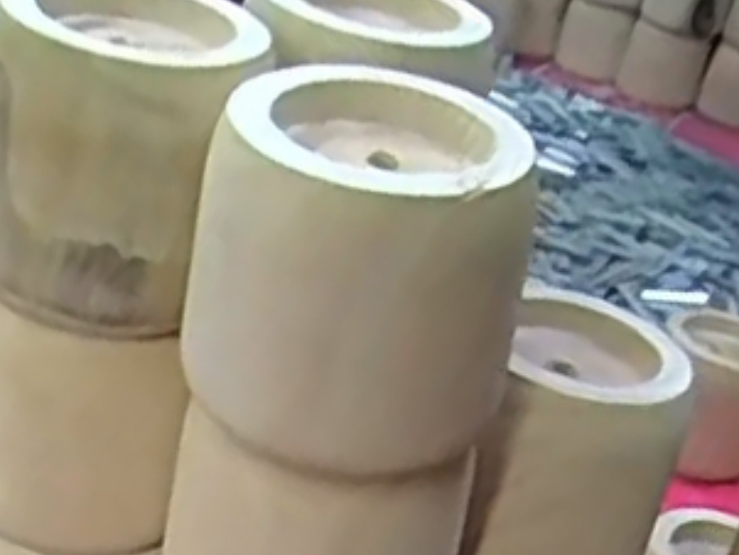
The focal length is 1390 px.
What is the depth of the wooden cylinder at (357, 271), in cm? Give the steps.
Opposite edges: (357, 67), (357, 478)
Physical size ≈ 16.8 cm
Size in pixels = 478 - 67 = 411 px
Depth = focal length · physical size / size in pixels = 1390 · 16.8 / 411 = 56.8 cm
